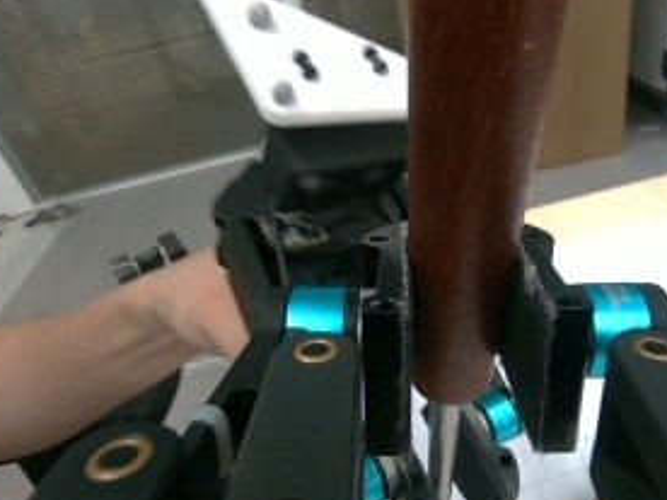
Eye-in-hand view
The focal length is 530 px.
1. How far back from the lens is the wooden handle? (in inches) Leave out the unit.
3
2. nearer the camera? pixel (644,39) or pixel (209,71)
pixel (644,39)
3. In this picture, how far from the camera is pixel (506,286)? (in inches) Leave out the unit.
4
